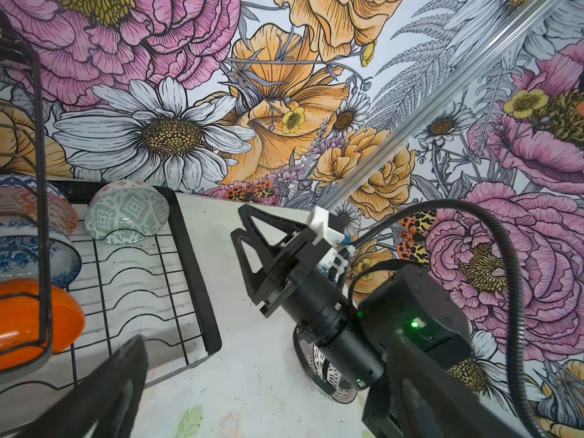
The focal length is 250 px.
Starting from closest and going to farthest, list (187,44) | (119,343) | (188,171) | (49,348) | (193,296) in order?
(49,348) < (119,343) < (187,44) < (193,296) < (188,171)

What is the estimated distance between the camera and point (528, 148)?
0.57 metres

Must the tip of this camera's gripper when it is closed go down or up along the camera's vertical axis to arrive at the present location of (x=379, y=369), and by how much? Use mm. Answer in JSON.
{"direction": "down", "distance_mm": 80}

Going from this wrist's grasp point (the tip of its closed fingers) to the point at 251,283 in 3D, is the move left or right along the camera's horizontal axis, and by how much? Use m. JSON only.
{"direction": "left", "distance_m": 0.040}

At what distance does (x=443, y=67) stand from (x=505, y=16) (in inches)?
5.29

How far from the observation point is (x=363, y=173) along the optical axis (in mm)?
808

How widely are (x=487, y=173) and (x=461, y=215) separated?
103 mm

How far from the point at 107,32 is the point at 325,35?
33.3 centimetres

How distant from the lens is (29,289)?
0.22 m

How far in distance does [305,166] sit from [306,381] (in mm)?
479

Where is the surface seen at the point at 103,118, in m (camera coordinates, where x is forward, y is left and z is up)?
(0.366, 0.306, 0.152)

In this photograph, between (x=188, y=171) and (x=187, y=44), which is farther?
(x=188, y=171)

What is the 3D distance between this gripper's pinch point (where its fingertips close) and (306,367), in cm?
43.4

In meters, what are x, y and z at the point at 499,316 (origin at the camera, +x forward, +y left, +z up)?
(0.588, -0.448, -0.198)

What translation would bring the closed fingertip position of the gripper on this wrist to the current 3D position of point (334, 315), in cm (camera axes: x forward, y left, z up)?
(15.2, -4.9, -4.0)

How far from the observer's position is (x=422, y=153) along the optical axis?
710mm

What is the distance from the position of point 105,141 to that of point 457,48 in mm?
760

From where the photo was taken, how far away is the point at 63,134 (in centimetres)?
35.8

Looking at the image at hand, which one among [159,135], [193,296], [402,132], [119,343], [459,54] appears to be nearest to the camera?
[119,343]

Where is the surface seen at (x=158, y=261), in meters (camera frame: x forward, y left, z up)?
(0.400, 0.229, -0.068)

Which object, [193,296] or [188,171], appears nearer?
[193,296]

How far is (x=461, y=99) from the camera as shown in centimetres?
65.3

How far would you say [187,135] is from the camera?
0.46 meters

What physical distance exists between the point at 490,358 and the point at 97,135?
35.29 inches

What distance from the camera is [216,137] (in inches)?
19.19

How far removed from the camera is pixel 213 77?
39.6 cm

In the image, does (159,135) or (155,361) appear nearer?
(155,361)
